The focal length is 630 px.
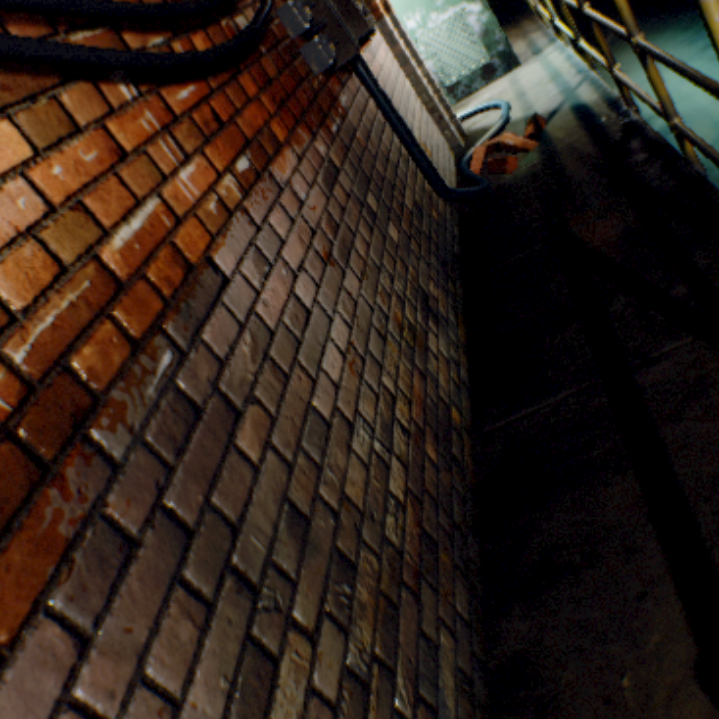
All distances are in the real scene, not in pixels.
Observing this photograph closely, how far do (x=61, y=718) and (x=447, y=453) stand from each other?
64.3 inches

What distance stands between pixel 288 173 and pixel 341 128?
92 centimetres

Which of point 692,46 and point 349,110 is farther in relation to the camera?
point 692,46

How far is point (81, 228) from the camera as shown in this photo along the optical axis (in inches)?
47.7

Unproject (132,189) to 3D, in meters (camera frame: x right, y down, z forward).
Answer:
(-0.50, -0.38, 1.39)

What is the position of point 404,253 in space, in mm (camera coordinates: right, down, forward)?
(224, -522, 2965)

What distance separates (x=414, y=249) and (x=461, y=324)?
47cm

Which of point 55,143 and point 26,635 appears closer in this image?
point 26,635

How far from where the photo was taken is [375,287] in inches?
96.4

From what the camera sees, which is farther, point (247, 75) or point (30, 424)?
point (247, 75)

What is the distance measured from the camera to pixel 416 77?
5214mm

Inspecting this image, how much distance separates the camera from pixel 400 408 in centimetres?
217

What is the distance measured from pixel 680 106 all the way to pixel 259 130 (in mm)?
5332

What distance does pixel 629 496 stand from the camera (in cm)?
199

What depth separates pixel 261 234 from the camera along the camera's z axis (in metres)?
1.83

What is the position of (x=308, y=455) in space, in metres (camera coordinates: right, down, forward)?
(-0.12, 0.22, 1.59)

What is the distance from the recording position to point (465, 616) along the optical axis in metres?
1.93

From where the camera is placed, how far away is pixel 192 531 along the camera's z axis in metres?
1.18

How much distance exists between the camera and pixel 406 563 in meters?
1.77

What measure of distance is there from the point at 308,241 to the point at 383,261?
24.8 inches

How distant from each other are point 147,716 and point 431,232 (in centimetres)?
300

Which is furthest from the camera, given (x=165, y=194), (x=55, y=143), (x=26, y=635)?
(x=165, y=194)

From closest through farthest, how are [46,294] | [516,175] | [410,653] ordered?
[46,294] < [410,653] < [516,175]
